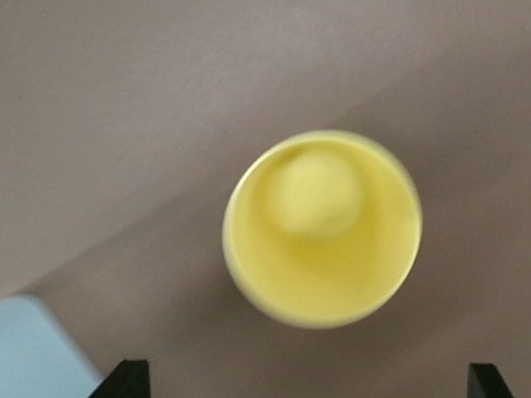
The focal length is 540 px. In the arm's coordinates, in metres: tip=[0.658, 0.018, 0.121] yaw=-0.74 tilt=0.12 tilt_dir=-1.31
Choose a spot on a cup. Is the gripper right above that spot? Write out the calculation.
Cup: pixel (320, 229)
Where the gripper would land: (303, 259)
Offset right in the picture ≈ 0.010 m
Offset up in the picture ≈ 0.009 m
Picture right, in the arm's axes = (cos(yaw), sin(yaw)) = (cos(-0.74), sin(-0.74)) = (0.738, -0.674)
Picture up, in the arm's axes = (-sin(yaw), cos(yaw)) = (0.674, 0.738)
Move = offset right × picture right + offset up × picture up = 0.010 × (0.738, -0.674) + 0.009 × (0.674, 0.738) = (0.013, 0.000) m
Target = tip + move = (0.658, 0.018) + (0.013, 0.000) = (0.671, 0.018) m
Length of the move = √(0.013² + 0.000²) = 0.013 m
Lined up (within 0.02 m)? 0.013 < 0.02, so yes
